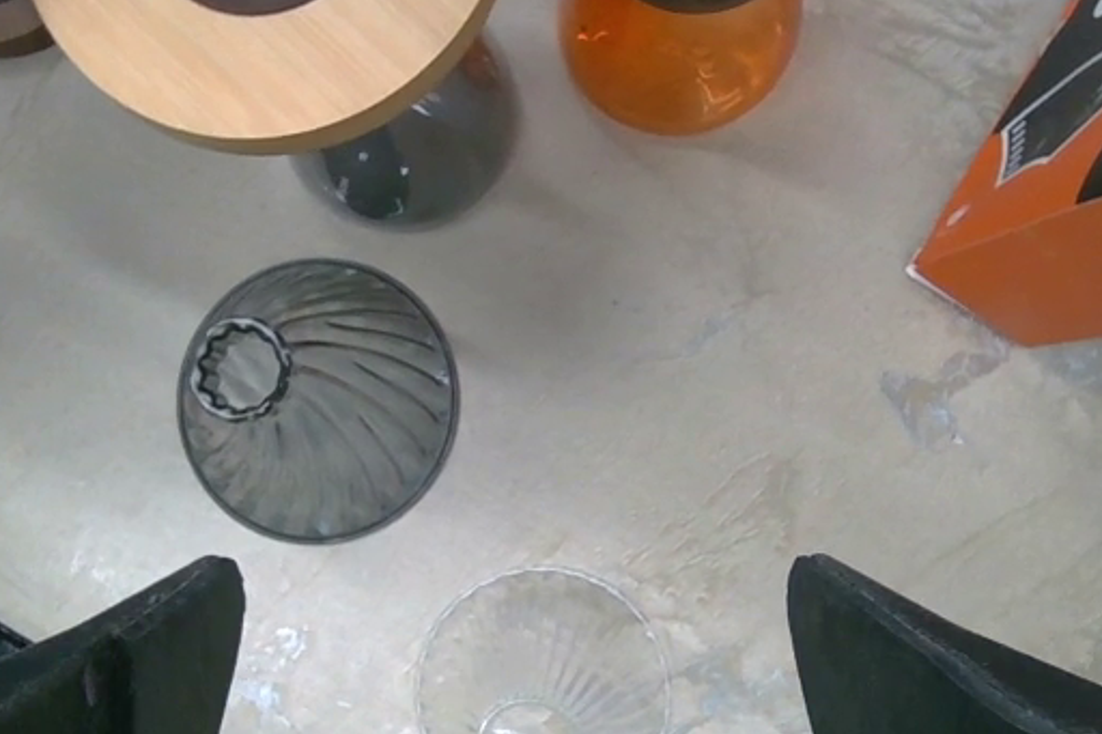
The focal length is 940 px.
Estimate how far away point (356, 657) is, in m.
0.355
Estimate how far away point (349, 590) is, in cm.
35.6
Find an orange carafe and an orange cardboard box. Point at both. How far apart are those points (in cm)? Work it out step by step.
Orange carafe: at (679, 11), depth ≈ 27.7 cm
Orange cardboard box: at (1066, 252), depth ≈ 26.7 cm
Offset across the image ≈ 13.3 cm
Depth offset = 27.7 - 26.7 = 1.0 cm
Straight-line distance = √(offset across the image² + depth offset²) = √(13.3² + 1.0²) = 13.3 cm
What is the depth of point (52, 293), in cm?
36.8
